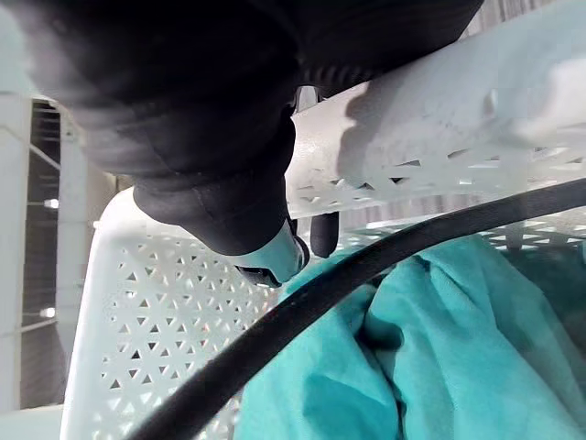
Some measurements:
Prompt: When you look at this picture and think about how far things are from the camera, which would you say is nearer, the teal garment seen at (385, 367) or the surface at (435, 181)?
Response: The surface at (435, 181).

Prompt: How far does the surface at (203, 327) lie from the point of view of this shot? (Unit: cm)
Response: About 19.6cm.

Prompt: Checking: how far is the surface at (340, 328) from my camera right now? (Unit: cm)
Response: About 11.8cm.

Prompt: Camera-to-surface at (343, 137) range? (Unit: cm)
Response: About 8.2cm.

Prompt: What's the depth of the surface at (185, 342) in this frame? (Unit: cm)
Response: About 18.6cm.

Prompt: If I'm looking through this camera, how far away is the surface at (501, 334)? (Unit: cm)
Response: About 9.9cm.

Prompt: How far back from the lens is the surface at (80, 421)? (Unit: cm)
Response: About 14.3cm.

